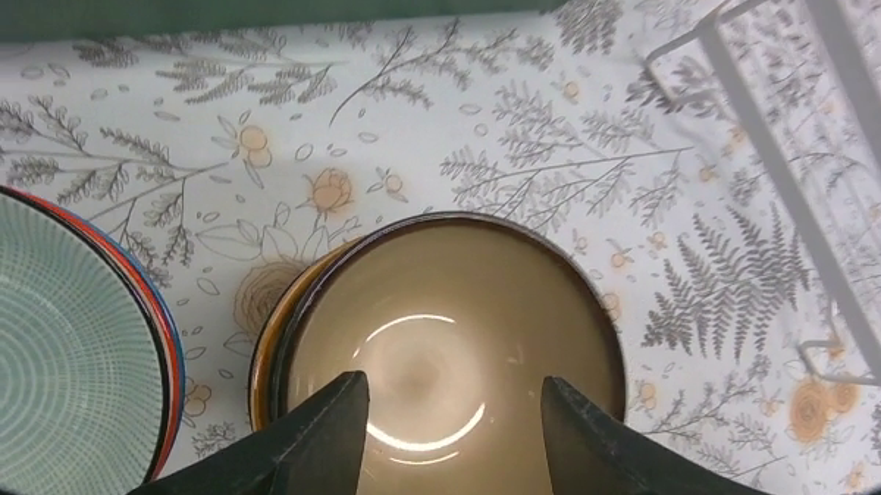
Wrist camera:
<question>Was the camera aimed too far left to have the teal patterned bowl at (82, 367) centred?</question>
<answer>No</answer>
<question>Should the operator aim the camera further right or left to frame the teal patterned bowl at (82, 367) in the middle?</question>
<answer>Left</answer>
